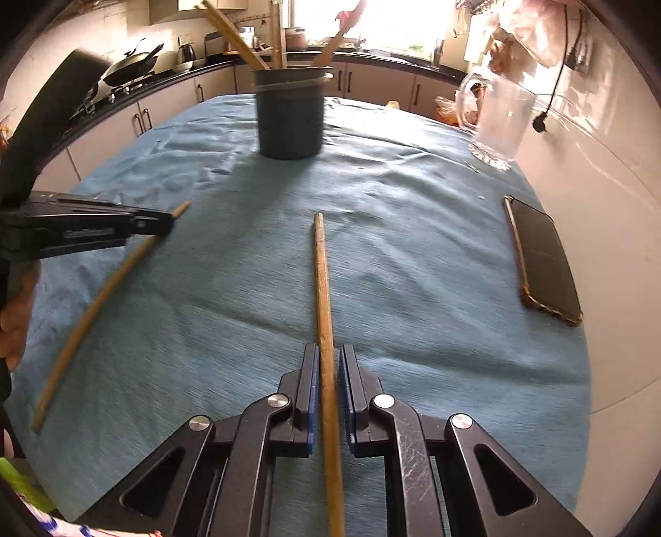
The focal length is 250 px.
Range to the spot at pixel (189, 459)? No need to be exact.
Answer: 5 cm
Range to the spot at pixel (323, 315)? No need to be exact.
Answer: 14 cm
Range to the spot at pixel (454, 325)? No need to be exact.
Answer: 14 cm
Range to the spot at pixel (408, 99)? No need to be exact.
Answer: 103 cm
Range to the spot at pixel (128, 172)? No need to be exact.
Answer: 25 cm
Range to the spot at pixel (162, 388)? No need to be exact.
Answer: 11 cm
